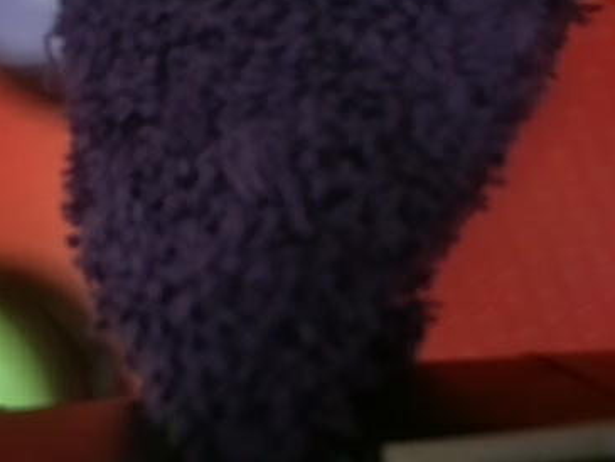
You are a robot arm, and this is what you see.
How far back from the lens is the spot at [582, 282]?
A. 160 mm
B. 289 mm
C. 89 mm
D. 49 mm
A.
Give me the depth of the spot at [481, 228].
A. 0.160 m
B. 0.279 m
A.
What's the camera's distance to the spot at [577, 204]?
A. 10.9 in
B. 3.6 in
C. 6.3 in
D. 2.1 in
C.
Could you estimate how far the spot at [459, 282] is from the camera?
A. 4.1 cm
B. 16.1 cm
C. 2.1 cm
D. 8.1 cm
B.
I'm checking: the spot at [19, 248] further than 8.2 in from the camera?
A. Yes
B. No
B.
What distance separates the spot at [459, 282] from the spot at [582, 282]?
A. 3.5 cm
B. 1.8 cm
A.
